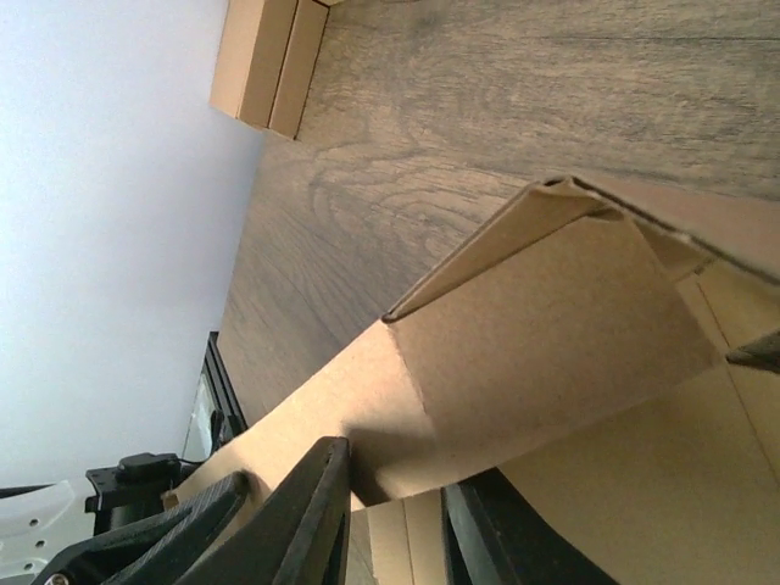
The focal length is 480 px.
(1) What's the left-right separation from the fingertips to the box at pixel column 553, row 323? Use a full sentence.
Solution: Seen from the wrist camera, the box at pixel column 553, row 323 is offset from the fingertips by 22 millimeters right.
